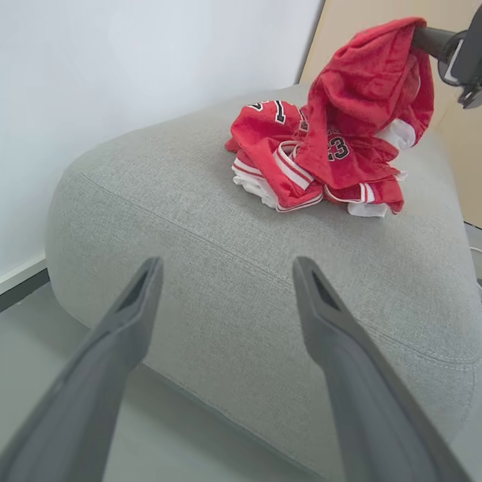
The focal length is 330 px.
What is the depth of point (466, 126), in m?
1.16
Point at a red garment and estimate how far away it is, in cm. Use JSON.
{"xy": [366, 88], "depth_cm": 31.1}
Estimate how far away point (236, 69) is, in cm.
89.7
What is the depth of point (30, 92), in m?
0.42
